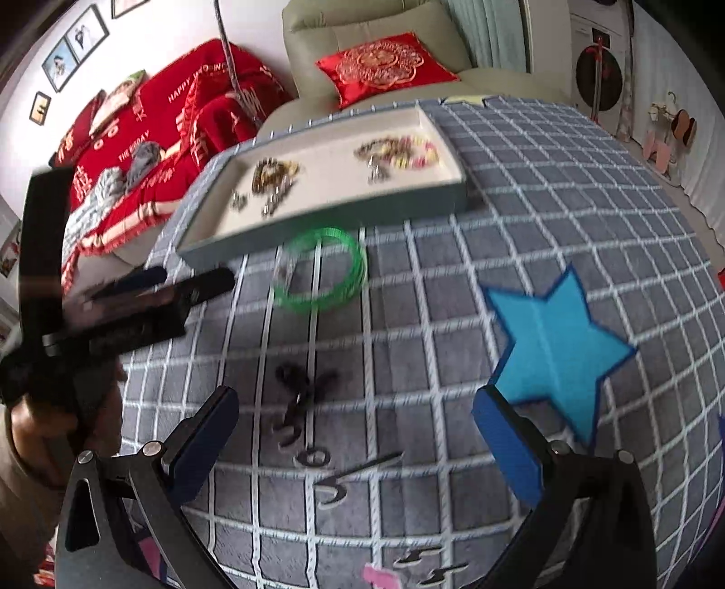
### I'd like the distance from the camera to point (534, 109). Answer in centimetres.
Around 30.8 centimeters.

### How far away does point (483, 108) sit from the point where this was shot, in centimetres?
Around 32.9 centimeters.

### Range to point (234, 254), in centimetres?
Around 25.5 centimeters.

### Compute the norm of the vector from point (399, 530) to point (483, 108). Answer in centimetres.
Around 53.0 centimeters.

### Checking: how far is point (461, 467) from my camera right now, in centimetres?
Around 12.7 centimeters.

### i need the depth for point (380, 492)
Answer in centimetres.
Around 13.1 centimeters.

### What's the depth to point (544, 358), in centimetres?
Around 14.2 centimeters.

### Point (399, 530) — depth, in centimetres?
Around 11.6 centimeters.

